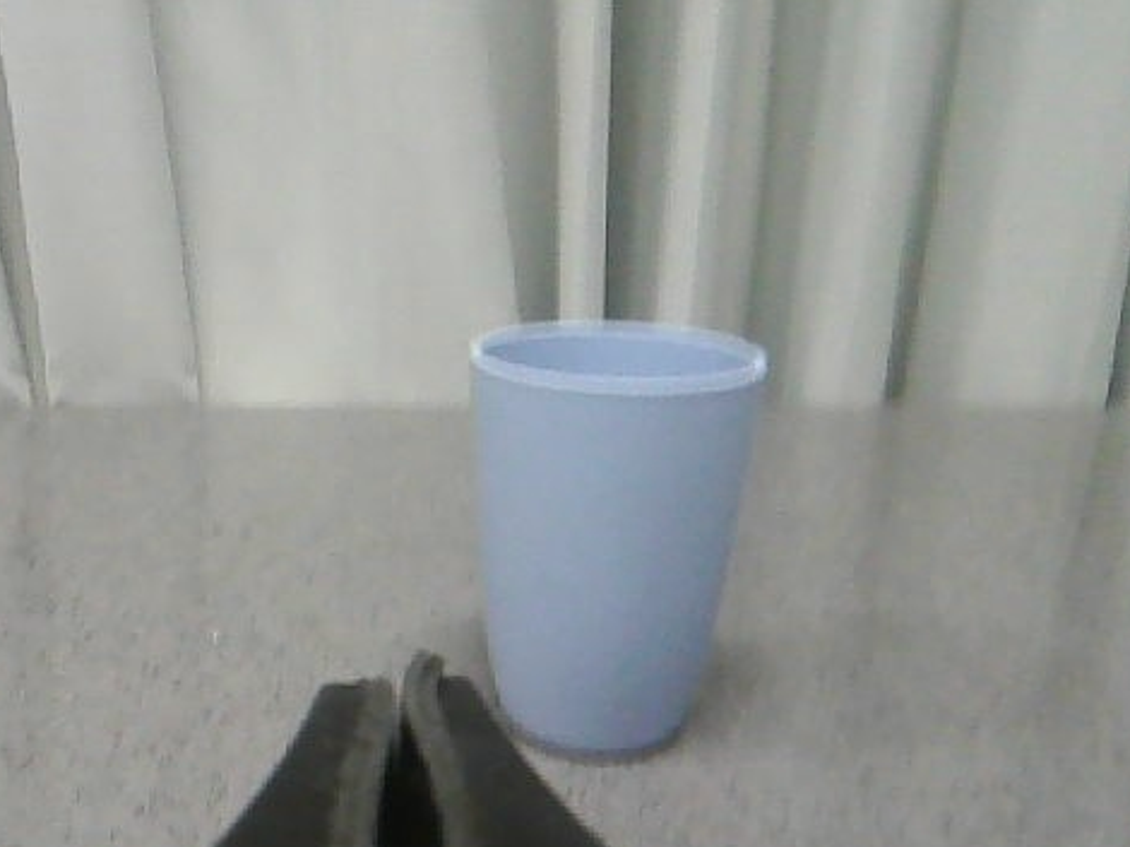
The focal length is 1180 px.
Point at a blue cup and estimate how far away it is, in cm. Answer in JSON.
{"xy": [614, 530], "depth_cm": 29.7}
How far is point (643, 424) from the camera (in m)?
0.29
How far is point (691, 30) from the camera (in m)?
0.65
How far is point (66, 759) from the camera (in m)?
0.32
